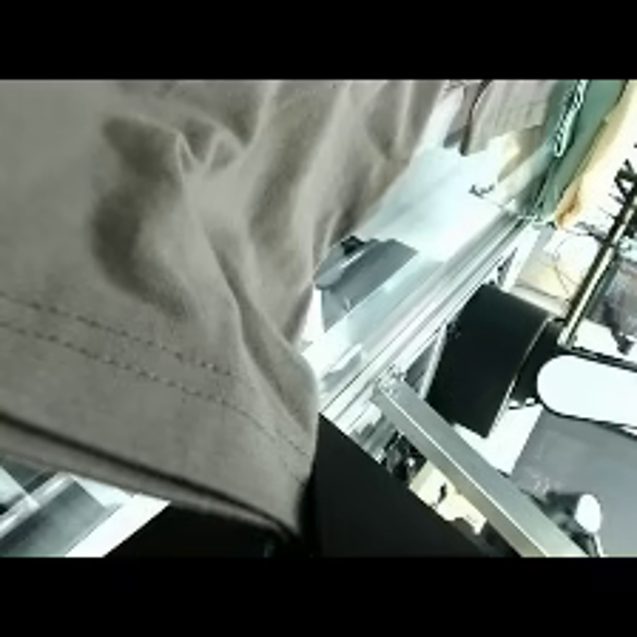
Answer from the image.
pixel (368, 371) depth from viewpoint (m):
0.530
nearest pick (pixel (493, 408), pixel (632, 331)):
pixel (493, 408)
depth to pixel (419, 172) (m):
0.453
